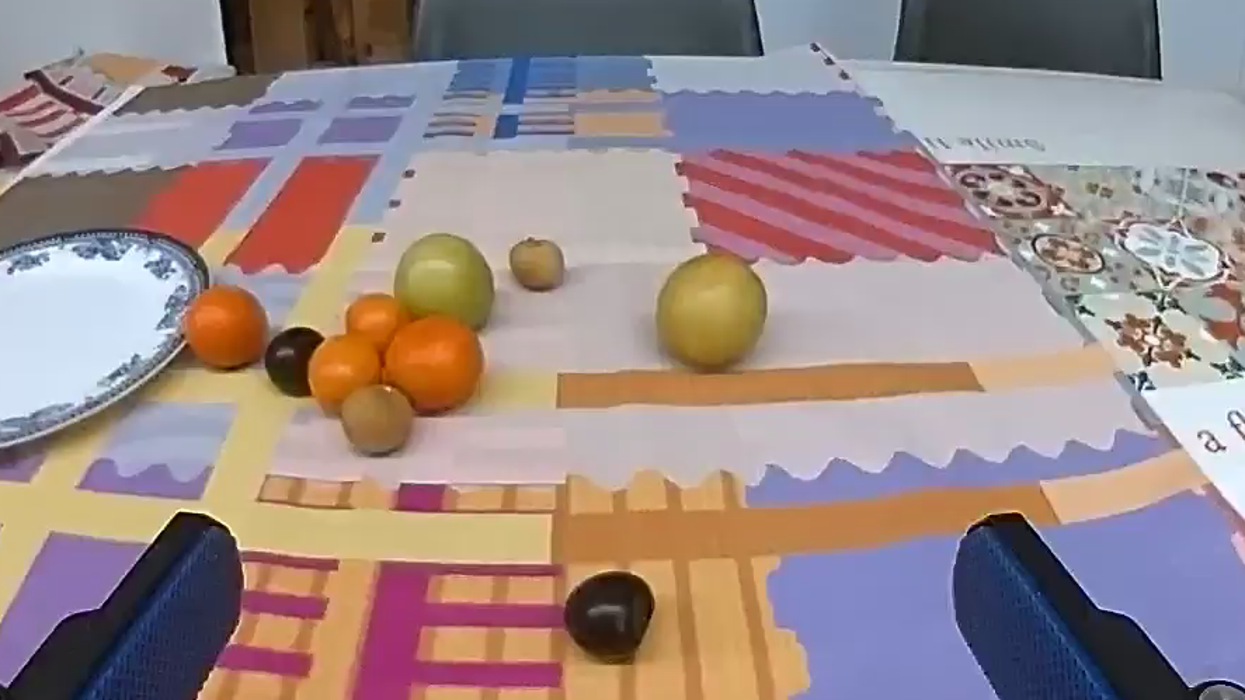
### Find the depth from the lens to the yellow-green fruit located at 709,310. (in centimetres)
Approximately 36.7 centimetres.

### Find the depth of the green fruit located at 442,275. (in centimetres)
Approximately 39.2 centimetres.

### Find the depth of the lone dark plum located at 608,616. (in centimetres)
Approximately 24.2 centimetres.

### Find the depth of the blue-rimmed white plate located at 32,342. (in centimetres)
Approximately 38.9 centimetres.

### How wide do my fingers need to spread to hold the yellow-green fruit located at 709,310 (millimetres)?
About 49 millimetres, judging by the image.

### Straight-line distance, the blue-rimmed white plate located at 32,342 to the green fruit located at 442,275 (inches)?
About 9.2 inches apart.

